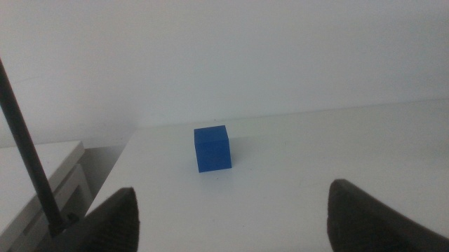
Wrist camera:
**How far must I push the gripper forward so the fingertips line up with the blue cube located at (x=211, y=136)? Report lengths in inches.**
I'd say 13.5 in.

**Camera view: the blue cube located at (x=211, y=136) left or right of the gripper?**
Left, that's it.

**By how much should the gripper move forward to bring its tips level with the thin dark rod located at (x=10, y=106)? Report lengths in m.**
0.271 m ahead.

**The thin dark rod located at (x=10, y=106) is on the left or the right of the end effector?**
I'd say left.

